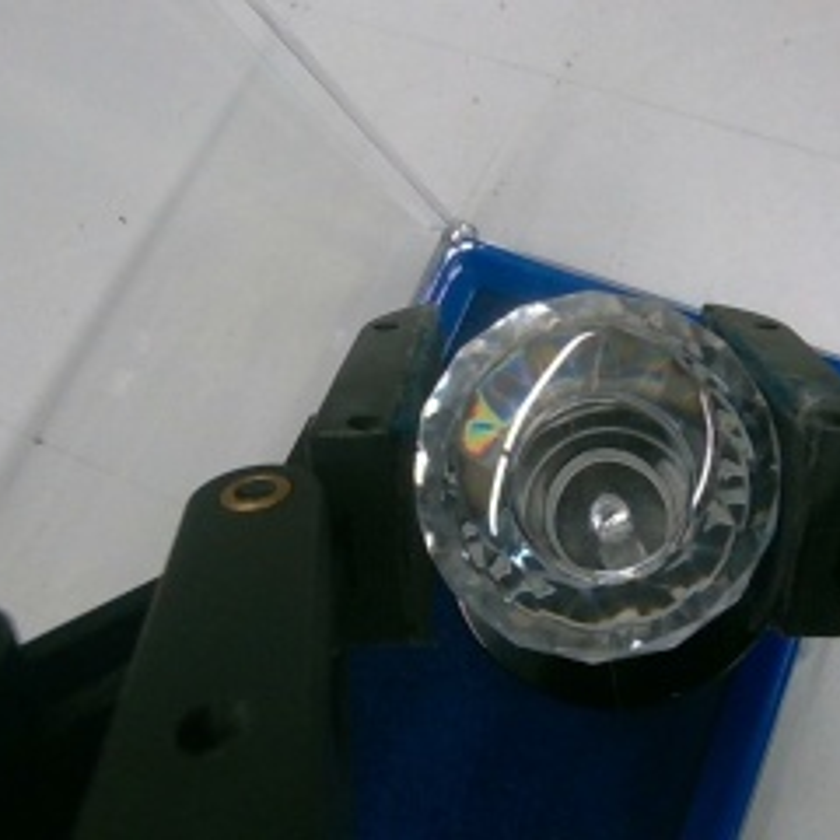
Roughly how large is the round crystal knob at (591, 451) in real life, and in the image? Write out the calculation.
Actual size ≈ 4.1 cm
Edges: (561, 297), (632, 651)
Size in pixels = √((632 - 561)² + (651 - 297)²) = 361 px
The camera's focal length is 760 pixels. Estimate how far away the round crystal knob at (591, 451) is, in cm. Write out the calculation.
Depth = focal length × actual size / size in pixels = 760 × 4.1 / 361 = 8.6 cm
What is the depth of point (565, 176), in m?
0.166
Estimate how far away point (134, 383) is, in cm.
16.3
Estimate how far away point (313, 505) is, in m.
0.076
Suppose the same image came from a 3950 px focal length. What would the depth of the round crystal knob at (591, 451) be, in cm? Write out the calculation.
Depth = focal length × actual size / size in pixels = 3950 × 4.1 / 361 = 44.9 cm
